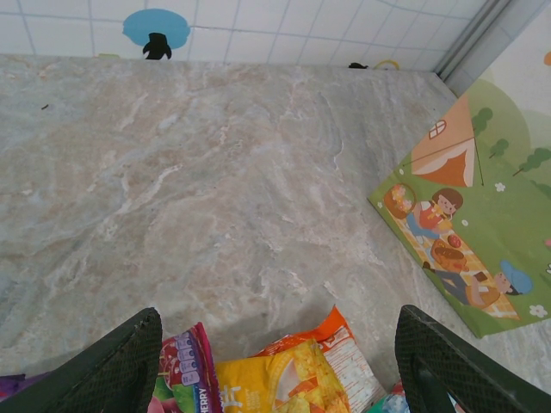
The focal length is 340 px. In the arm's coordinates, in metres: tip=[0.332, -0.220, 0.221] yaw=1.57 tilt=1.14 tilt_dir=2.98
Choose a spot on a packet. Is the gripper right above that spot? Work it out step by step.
Packet: pixel (295, 380)
Going straight down, the gripper lands at: (197, 399)
Gap right in the picture: about 0.062 m
Gap up in the picture: about 0.011 m
Picture right, in the arm's axes = (cos(yaw), sin(yaw)) = (cos(1.57), sin(1.57)) = (0.001, 1.000)
Picture up, in the arm's axes = (-sin(yaw), cos(yaw)) = (-1.000, 0.001)
Move = gap right * picture right + gap up * picture up = 0.062 * (0.001, 1.000) + 0.011 * (-1.000, 0.001) = (-0.011, 0.062) m
Target = tip + move = (0.332, -0.220) + (-0.011, 0.062) = (0.321, -0.158) m
Distance to move = sqrt((-0.011)^2 + 0.062^2) = 0.063 m
Lined up (within 0.02 m)? 0.063 >= 0.02, so no
